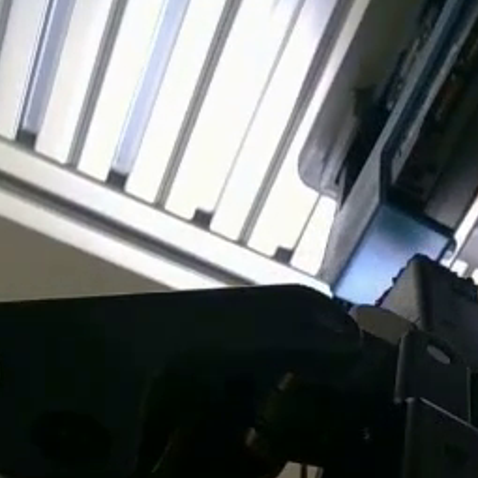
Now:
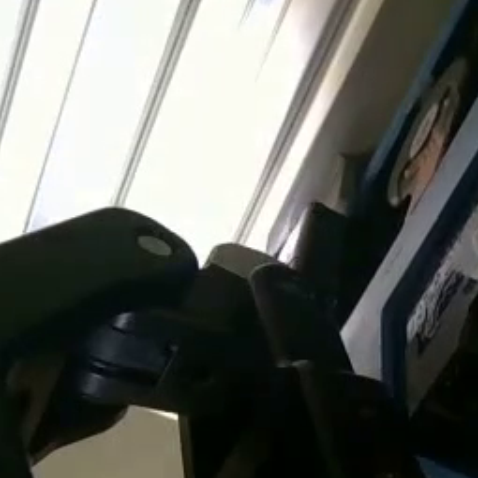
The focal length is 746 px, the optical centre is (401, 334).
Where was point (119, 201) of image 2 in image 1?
[183, 140]
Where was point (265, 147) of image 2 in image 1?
[296, 88]
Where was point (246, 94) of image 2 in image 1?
[282, 48]
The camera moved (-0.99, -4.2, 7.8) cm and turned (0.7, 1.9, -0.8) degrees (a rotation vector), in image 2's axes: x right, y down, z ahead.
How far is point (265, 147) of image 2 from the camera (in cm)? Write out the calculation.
Same point in image 1: (296, 88)
Lens distortion: small
Without the rotation = (296, 88) rotated by (-0.7, -1.9, 0.8) degrees = (275, 95)
Parallax in y = 95 - 147 = -52 px
Pixels from centre = 95 - 334 = -239 px
Depth = (focal length * move down - pixels from centre * move ahead) / parallax = (746 * (-4.2) - (-239) * 7.8) / (-52) = (-3133.2 - (-1864.2)) / (-52) = -1269 / (-52) = 24.4 cm
